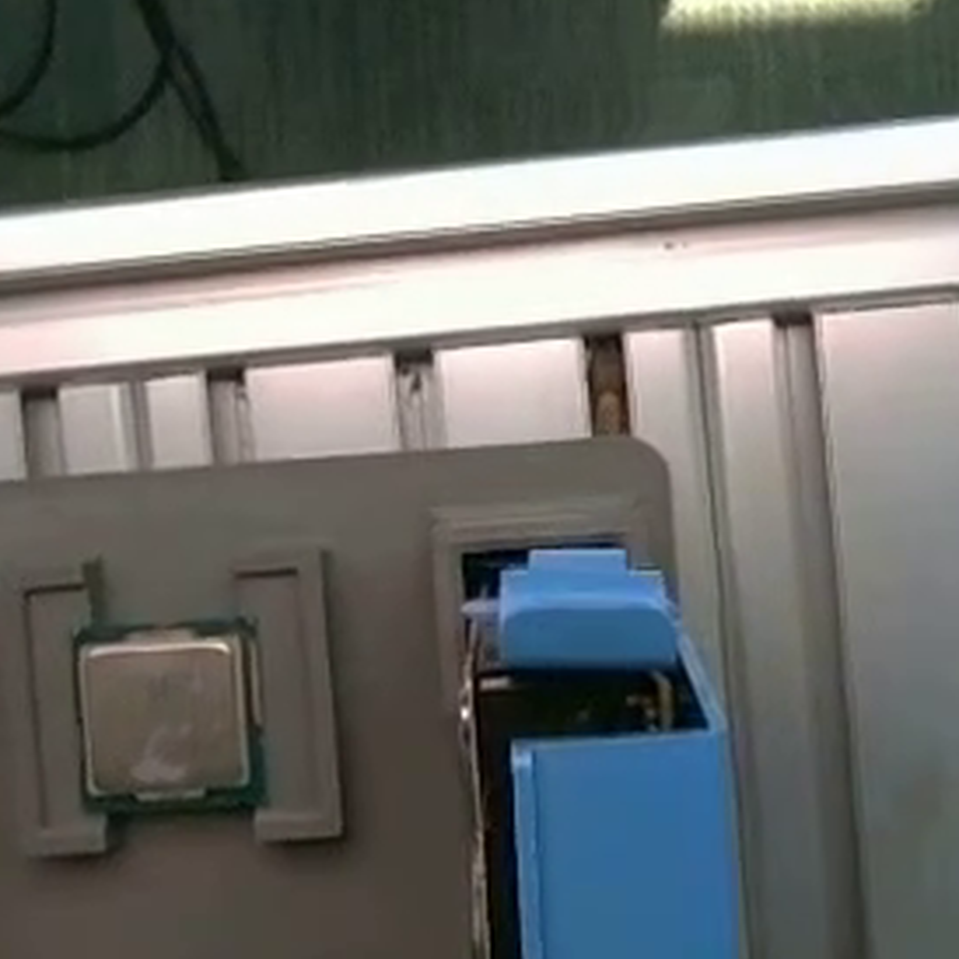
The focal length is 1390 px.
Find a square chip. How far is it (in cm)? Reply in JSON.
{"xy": [169, 701], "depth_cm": 27.2}
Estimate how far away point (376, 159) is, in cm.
112.7
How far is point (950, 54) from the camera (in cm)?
111.5
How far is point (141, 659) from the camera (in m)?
0.272
